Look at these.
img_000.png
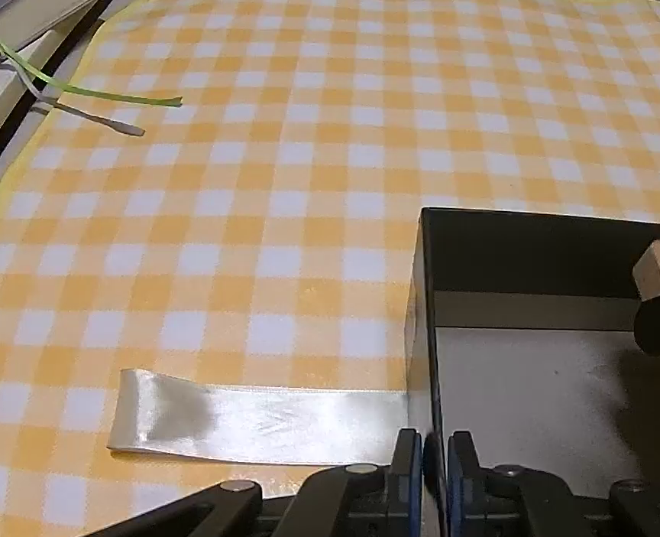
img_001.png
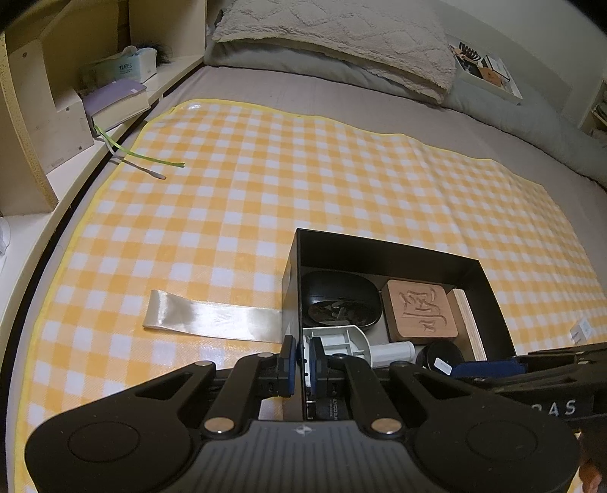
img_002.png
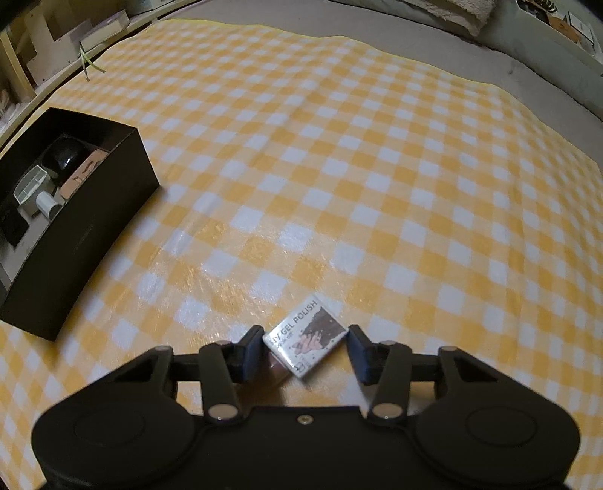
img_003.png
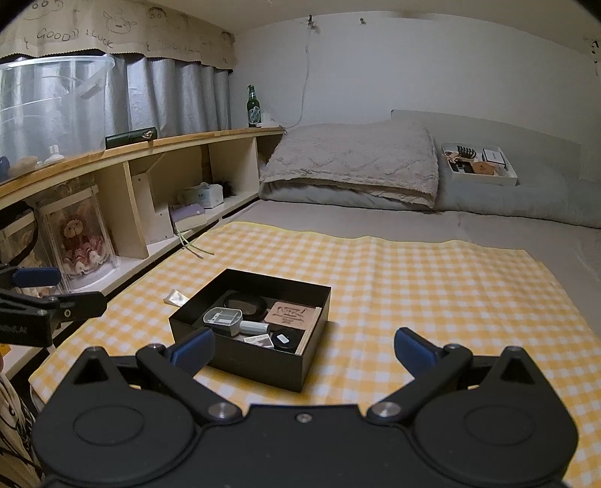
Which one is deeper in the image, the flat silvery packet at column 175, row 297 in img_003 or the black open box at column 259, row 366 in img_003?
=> The flat silvery packet sits farther back.
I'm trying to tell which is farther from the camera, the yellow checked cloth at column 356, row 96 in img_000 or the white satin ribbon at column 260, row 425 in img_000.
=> It would be the yellow checked cloth.
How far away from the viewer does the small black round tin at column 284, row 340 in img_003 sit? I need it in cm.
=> Estimated at 40.3 cm.
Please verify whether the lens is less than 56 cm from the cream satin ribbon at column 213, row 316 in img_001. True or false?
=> True
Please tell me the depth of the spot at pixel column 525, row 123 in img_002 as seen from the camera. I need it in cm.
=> 26.7 cm from the camera.
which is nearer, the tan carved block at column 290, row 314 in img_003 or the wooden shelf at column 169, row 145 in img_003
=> The tan carved block, by the look of it.
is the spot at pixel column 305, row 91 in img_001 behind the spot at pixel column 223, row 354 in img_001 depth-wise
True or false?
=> True
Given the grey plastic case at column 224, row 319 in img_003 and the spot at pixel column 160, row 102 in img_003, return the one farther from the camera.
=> The spot at pixel column 160, row 102 in img_003 lies farther out.
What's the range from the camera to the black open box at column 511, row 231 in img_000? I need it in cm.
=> Close to 19.6 cm.
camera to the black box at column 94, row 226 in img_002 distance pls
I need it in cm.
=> That's 16.5 cm.
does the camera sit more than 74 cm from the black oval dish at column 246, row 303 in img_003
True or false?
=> False
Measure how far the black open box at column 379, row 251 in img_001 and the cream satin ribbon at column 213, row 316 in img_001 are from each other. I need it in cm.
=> Looks like 15.3 cm.
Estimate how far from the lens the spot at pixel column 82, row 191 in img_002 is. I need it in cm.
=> Roughly 14.1 cm from the viewpoint.
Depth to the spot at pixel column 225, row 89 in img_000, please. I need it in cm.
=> It's about 36.0 cm away.
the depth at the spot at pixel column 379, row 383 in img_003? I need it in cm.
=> 34.2 cm, roughly.
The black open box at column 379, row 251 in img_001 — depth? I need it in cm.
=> Somewhere near 24.2 cm.
